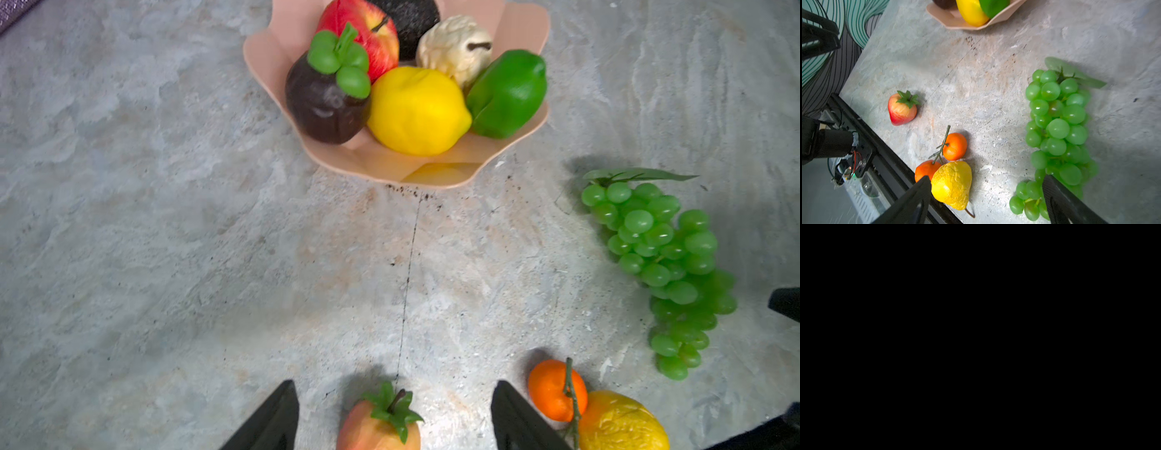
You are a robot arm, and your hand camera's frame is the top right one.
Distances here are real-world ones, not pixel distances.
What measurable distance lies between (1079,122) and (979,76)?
7.05 inches

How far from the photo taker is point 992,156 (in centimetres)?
19.9

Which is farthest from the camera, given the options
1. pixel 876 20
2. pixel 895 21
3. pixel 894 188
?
pixel 876 20

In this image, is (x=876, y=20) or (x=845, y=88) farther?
(x=876, y=20)

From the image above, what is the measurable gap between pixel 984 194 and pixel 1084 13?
1.008 feet

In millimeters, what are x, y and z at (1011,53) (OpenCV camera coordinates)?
(46, -97, 231)

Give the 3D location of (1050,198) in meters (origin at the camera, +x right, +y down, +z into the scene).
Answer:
(0.042, 0.055, 0.084)

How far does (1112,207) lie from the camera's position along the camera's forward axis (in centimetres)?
13.7

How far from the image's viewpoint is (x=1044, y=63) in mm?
204

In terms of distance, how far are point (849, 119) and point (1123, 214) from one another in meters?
0.622

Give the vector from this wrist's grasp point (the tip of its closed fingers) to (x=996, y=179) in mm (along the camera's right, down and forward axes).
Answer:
(17, 46, 95)

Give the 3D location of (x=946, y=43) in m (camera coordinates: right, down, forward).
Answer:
(-0.099, -0.152, 0.307)

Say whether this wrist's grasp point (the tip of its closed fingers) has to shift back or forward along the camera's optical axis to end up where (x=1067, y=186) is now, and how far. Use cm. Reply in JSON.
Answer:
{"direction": "forward", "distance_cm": 2.5}

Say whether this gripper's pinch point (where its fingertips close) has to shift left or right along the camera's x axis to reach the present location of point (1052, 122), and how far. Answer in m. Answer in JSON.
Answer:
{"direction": "right", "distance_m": 0.063}

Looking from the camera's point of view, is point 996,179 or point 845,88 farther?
point 845,88

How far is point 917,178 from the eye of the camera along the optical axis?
192 mm

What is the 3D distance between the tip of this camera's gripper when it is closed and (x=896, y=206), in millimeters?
54

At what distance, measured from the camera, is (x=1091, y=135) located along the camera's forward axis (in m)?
0.159

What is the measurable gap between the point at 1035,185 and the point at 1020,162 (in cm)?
3.7

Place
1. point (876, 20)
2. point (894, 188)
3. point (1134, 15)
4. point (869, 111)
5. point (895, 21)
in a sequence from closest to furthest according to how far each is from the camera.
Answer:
point (1134, 15)
point (894, 188)
point (869, 111)
point (895, 21)
point (876, 20)

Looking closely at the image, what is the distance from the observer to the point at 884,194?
263 millimetres

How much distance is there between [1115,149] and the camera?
0.147 metres

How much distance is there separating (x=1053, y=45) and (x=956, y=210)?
29.4 cm

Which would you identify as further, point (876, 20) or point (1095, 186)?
point (876, 20)

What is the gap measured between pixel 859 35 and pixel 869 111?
1.163ft

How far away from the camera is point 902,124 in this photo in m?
0.279

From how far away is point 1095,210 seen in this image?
141mm
